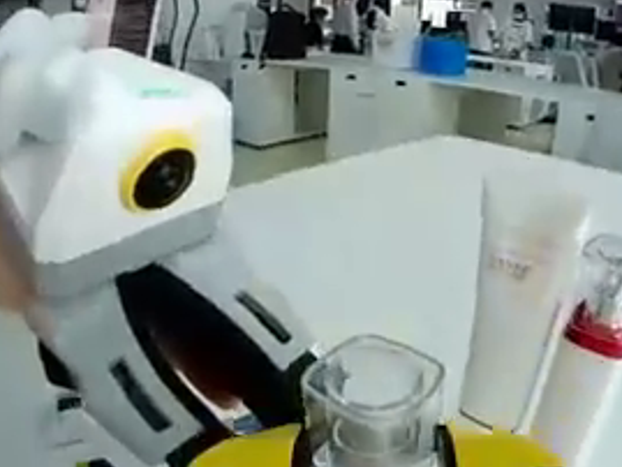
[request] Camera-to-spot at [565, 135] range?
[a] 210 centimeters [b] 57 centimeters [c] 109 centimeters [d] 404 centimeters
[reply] a
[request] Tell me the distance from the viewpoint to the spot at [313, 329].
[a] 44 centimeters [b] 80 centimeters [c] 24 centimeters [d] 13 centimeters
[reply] a
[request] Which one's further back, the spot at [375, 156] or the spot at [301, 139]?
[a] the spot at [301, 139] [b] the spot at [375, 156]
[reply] a
